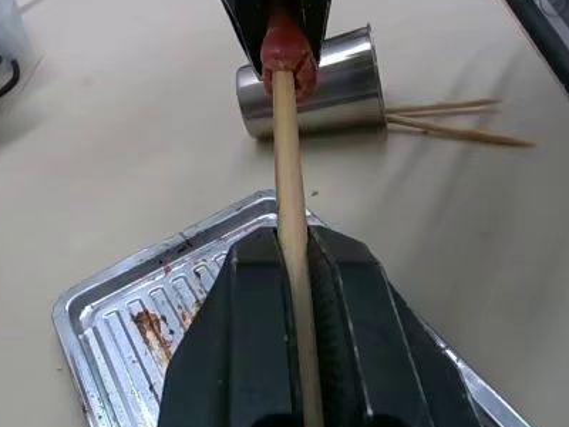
### i need the depth for point (497, 67)
A) 36.8 cm
B) 76.4 cm
C) 329.8 cm
D) 158.8 cm
A

### Which is closer to where the photo was taken from, point (568, 219) or point (283, 356)?
A) point (568, 219)
B) point (283, 356)
B

### What depth would a depth sensor at the camera report for point (234, 147)?
A) 12.0 cm
B) 20.6 cm
C) 61.0 cm
D) 35.4 cm
D

### How far away from the viewer does point (209, 192) sit?
A) 32.7 cm
B) 17.3 cm
A

### Can you estimate how far point (497, 67) is from point (234, 147)?
A) 9.2 cm
B) 4.7 cm
C) 17.8 cm
C

### How far is point (437, 393) from where the picture was taken?
A) 3.3 cm
B) 12.1 cm
C) 6.3 cm
D) 1.7 cm
C

### Please tell me the depth of point (97, 369) as seen from the camera.
A) 24.1 cm
B) 45.0 cm
C) 84.2 cm
A

